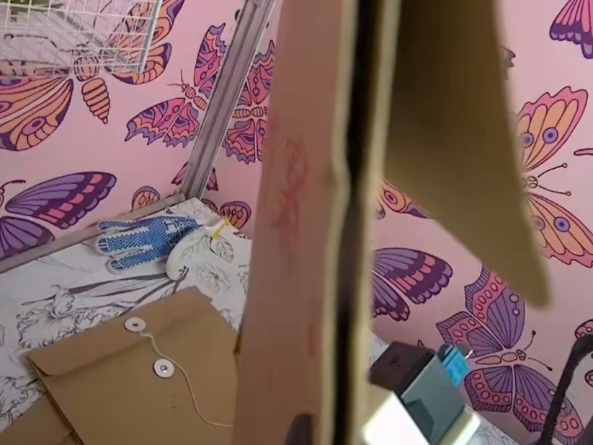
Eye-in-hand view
Query: From this vantage point, how far off is pixel [203, 219]? [meters] Return JSON.
Result: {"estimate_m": 0.877}
Query: Work out how far pixel [130, 223] is from the camera's viewpoint. [meters] Return JSON.
Result: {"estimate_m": 0.778}
Query: quick check: pixel [60, 105] or pixel [63, 240] closer to cam? Return JSON.
Result: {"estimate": "pixel [60, 105]"}
Query: Estimate how far from the lens pixel [96, 73] is. [meters] Return JSON.
Result: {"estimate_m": 0.624}
Query: Estimate the camera's range to pixel [10, 258]. [meters] Return JSON.
Result: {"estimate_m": 0.658}
Query: how far pixel [130, 223] from pixel [63, 240]
[meters] Return JSON.
Result: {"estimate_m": 0.095}
Query: Pixel [202, 313] is how far from the camera? [meters] Return JSON.
Result: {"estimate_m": 0.697}
Query: Measure the straight-line distance from pixel [202, 313] to pixel [60, 105]. [meters] Return JSON.
Result: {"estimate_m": 0.311}
